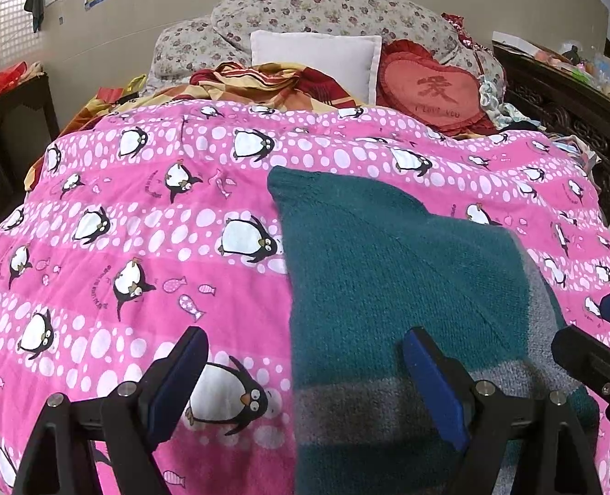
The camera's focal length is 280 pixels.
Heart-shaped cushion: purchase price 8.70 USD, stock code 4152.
Give me the direct distance from the pink penguin quilt at (125,229) to the red heart cushion at (432,87). Measure in m.
0.871m

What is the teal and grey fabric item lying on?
The pink penguin-print bedding

does the red heart cushion at (432,87) sit further than 0.5m away from the lens
yes

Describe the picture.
A teal and grey fabric item lies on pink penguin-print bedding, with a white pillow, a red heart-shaped cushion and floral fabric behind it, and black gripper fingers in the foreground.

What is the true 3D distance from the spot at (113,378) to the spot at (286,277) in m?
0.159m

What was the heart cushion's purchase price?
The heart cushion's purchase price was 8.70 USD.

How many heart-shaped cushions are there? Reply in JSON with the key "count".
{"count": 1}

